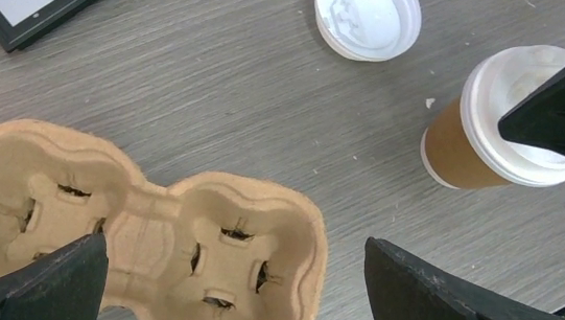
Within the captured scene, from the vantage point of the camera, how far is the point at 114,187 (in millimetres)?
265

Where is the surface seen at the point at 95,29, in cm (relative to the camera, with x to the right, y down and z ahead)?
(-14.9, -10.3, 35.2)

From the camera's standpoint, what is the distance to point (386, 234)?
355mm

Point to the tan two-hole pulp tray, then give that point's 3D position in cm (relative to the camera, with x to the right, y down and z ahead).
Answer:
[290,282], at (0.4, 7.1, 25.8)

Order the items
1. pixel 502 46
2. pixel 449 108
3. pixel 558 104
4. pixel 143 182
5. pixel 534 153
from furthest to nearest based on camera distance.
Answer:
pixel 502 46, pixel 449 108, pixel 534 153, pixel 143 182, pixel 558 104

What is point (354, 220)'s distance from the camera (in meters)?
0.353

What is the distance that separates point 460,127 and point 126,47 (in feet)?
0.827

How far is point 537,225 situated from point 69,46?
1.314ft

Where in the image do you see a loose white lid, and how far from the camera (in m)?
[368, 7], 0.394 m

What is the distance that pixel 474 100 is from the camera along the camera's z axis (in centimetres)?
28.9

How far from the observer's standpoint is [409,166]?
0.373 metres

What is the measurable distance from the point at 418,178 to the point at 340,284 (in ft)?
0.351

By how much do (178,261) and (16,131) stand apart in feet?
0.387

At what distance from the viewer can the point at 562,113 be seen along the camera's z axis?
22.4 centimetres

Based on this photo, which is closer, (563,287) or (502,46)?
(563,287)

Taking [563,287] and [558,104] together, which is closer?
[558,104]

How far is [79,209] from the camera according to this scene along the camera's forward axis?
0.908 feet

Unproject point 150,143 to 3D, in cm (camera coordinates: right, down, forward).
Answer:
(-10.1, -1.2, 33.8)

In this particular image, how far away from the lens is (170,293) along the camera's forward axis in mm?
268
